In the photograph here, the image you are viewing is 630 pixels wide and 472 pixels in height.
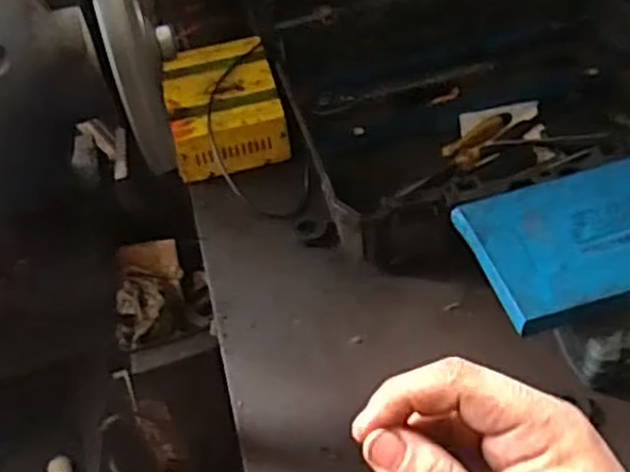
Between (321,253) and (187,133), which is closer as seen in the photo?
(321,253)

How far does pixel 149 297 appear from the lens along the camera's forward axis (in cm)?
131.7

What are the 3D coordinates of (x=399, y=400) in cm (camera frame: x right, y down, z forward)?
(3.1, 6.1, 28.2)

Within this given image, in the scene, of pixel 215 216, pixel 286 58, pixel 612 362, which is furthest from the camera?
pixel 286 58

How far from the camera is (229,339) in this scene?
0.78m

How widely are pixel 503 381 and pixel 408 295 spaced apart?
52.2cm

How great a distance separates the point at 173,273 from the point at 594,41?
0.78 meters

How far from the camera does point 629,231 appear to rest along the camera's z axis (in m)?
0.71

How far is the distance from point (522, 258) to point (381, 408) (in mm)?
455

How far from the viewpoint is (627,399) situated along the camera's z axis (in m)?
0.69

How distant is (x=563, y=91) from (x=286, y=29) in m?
0.35

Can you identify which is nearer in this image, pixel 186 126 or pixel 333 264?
pixel 333 264

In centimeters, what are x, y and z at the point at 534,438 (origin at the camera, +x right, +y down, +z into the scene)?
(7.7, 7.1, 26.8)

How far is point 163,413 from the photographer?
4.004ft

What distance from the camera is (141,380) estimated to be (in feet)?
3.95

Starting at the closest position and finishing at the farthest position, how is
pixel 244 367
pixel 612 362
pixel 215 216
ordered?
pixel 612 362 < pixel 244 367 < pixel 215 216

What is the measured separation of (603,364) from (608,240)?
0.384 feet

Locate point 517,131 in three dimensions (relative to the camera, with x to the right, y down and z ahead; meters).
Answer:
(0.245, -0.127, 0.908)

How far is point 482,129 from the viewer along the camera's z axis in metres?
0.91

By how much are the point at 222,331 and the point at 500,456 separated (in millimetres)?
531

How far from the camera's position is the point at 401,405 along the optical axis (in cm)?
28.2

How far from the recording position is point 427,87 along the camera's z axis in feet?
3.09

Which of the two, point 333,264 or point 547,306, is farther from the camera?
point 333,264
